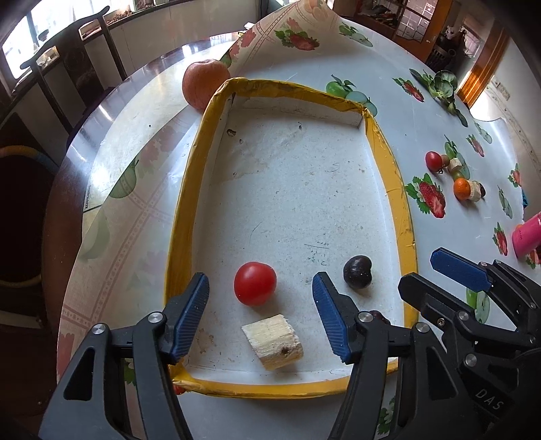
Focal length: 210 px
How much further from the camera does the red tomato @ column 255, row 283 appear to be than the point at column 344, row 339?
Answer:
7.1 cm more distance.
Tell me which of the apple @ column 205, row 83 and the shallow tray @ column 392, row 162 sits nearer to the lens.
Answer:
The shallow tray.
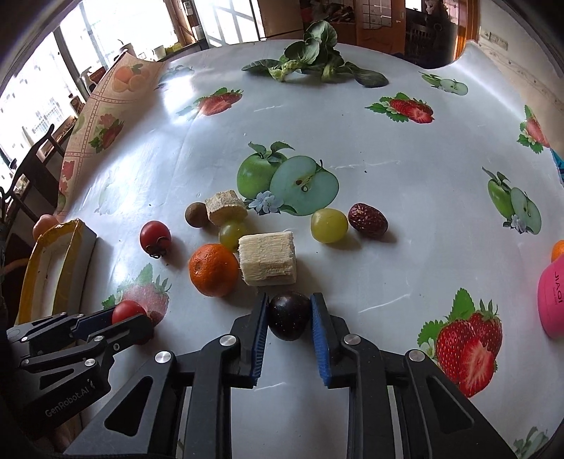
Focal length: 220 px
Tell me which of the brown longan @ column 196, row 214 and the point at column 370, row 115 sits nearer to the lens.
Answer:
The brown longan @ column 196, row 214.
